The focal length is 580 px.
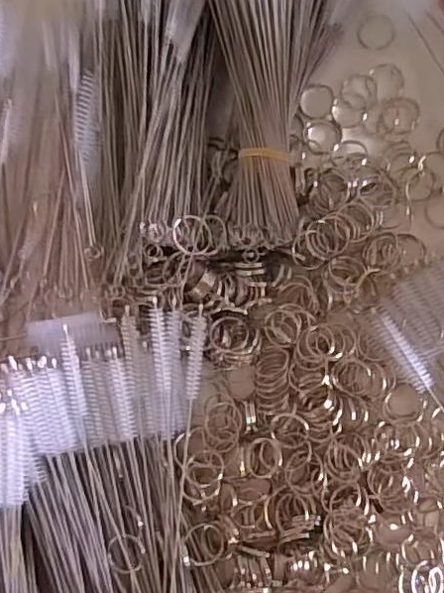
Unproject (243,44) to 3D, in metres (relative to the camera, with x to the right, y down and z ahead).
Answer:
(0.016, -0.147, 0.365)

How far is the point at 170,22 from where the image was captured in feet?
1.26

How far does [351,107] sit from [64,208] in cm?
20.0

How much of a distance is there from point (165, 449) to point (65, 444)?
0.193 ft

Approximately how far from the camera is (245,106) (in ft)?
1.22

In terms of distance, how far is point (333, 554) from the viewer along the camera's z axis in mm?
324

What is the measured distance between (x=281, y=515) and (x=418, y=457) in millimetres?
92

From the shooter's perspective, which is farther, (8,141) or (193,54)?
(8,141)

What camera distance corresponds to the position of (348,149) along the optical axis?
38.4cm

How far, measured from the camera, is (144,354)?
1.223 ft

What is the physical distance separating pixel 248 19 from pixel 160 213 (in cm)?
12.4

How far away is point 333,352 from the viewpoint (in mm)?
348

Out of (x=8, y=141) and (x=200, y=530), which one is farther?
(x=8, y=141)

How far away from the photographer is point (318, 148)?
39.2cm

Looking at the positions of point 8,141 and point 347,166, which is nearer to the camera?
point 347,166

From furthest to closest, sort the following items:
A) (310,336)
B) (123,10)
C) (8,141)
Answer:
(8,141) → (123,10) → (310,336)

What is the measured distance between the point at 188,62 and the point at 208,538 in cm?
29.8

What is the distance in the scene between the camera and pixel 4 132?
450 mm

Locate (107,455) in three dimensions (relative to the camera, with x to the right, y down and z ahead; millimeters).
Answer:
(-70, 101, 369)

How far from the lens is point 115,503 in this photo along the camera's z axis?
0.37 meters

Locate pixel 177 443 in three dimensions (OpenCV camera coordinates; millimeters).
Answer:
(-26, 93, 363)

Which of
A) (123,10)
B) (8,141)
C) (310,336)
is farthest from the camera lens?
(8,141)

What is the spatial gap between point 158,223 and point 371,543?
23.3 centimetres
